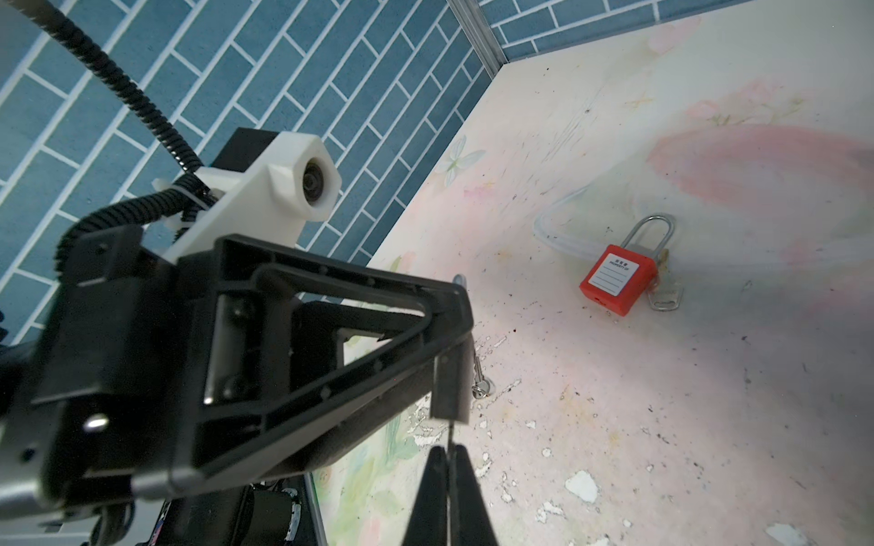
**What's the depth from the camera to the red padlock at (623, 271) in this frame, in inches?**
Depth: 9.9 inches.

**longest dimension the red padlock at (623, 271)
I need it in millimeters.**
Roughly 96 millimeters at its longest.

